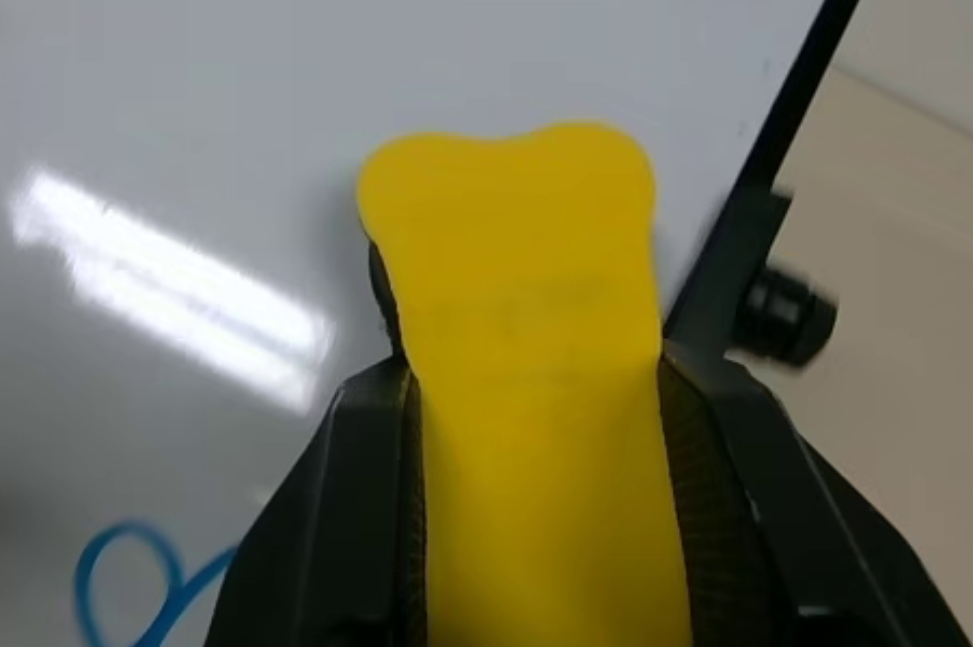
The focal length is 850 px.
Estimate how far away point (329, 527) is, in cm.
6.7
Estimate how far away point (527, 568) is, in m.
0.090
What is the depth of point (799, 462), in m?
0.073
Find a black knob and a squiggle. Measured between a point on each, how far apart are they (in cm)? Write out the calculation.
Black knob: at (786, 313), depth ≈ 12.3 cm
Squiggle: at (141, 624), depth ≈ 10.2 cm
Gap across the image ≈ 9.4 cm
Depth gap = 12.3 − 10.2 = 2.1 cm
Total distance = √(gap across the image² + depth gap²) = √(9.4² + 2.1²) = 9.6 cm
